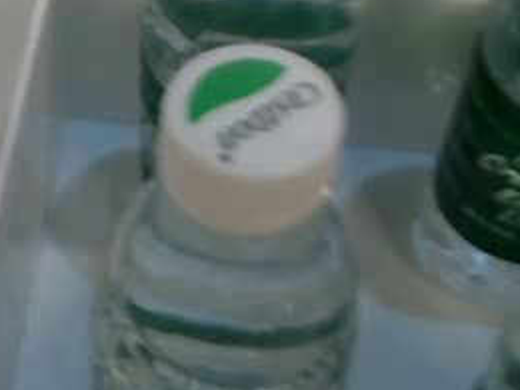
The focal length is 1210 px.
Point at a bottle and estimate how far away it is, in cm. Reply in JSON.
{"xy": [229, 299], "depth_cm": 23.8}
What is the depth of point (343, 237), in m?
0.253
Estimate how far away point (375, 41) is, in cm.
39.9
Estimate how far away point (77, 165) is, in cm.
44.5
